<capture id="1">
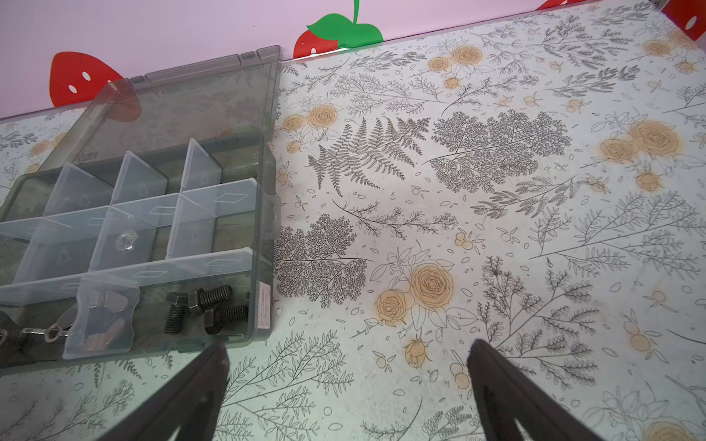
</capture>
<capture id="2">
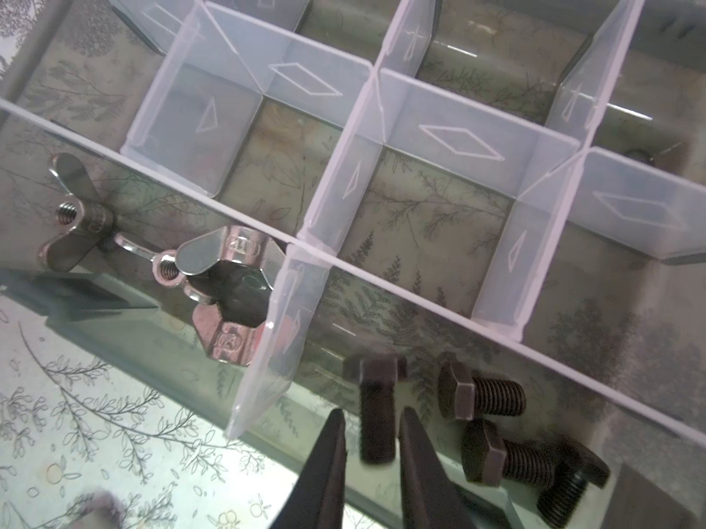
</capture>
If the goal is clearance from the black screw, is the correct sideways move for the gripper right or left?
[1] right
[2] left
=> [2] left
